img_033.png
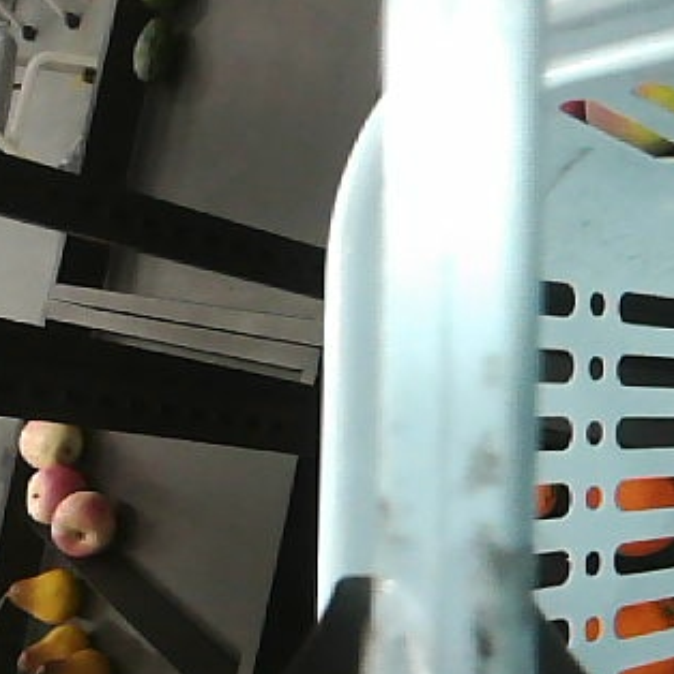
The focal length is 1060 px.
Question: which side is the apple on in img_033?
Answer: left

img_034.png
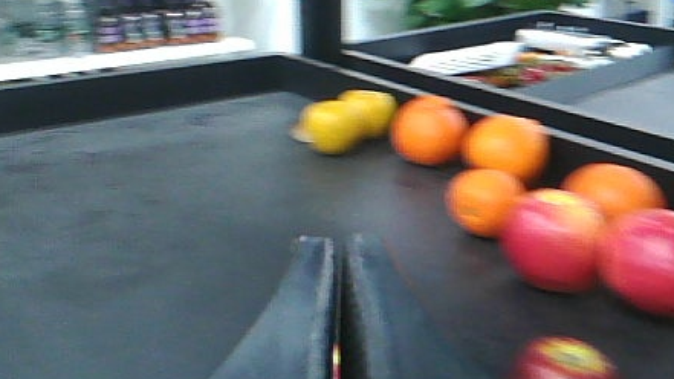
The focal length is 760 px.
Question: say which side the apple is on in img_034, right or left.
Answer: right

